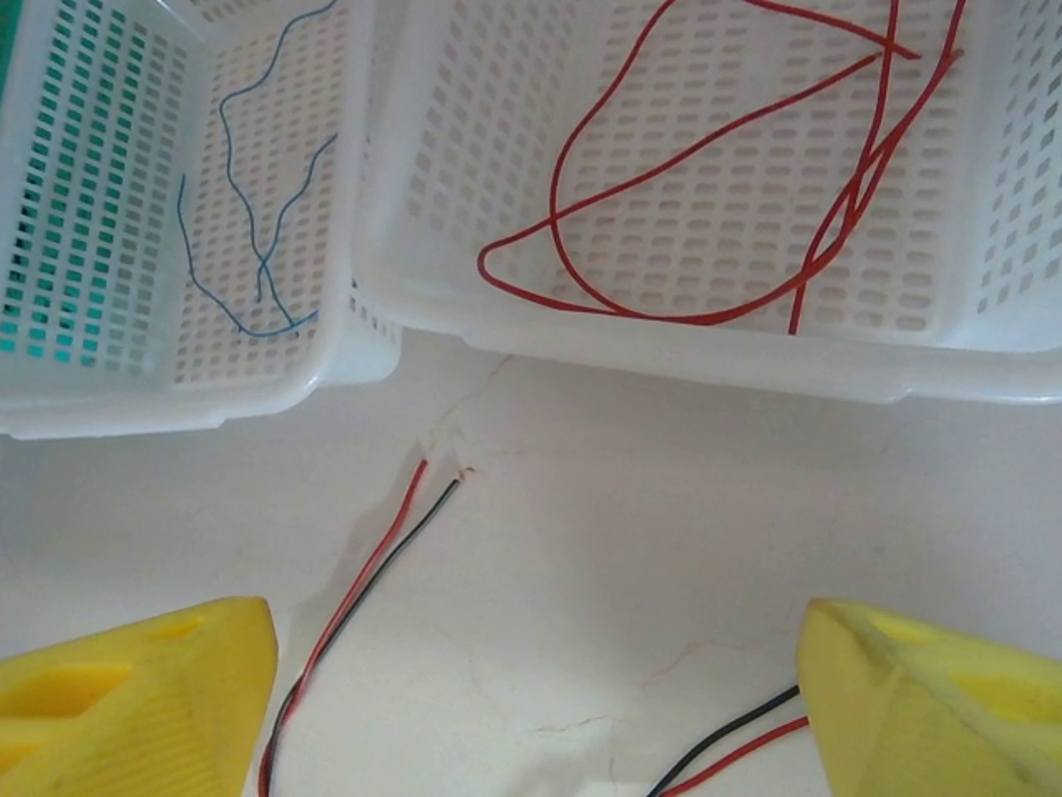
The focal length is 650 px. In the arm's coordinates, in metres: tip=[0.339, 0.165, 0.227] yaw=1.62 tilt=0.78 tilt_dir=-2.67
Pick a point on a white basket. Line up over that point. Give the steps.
White basket: at (938, 303)
Where the gripper would land: (714, 581)
Offset right in the picture ≈ 0.097 m
Offset up in the picture ≈ 0.113 m
Picture right, in the arm's axes = (cos(yaw), sin(yaw)) = (cos(1.62), sin(1.62)) = (-0.049, 0.999)
Picture up, in the arm's axes = (-sin(yaw), cos(yaw)) = (-0.999, -0.049)
Move = offset right * picture right + offset up * picture up = 0.097 * (-0.049, 0.999) + 0.113 * (-0.999, -0.049) = (-0.118, 0.091) m
New position = tip + move = (0.339, 0.165) + (-0.118, 0.091) = (0.221, 0.256) m
Length of the move = sqrt((-0.118)^2 + 0.091^2) = 0.149 m
Lined up before moving (within 0.02 m)? 0.149 >= 0.02, so no
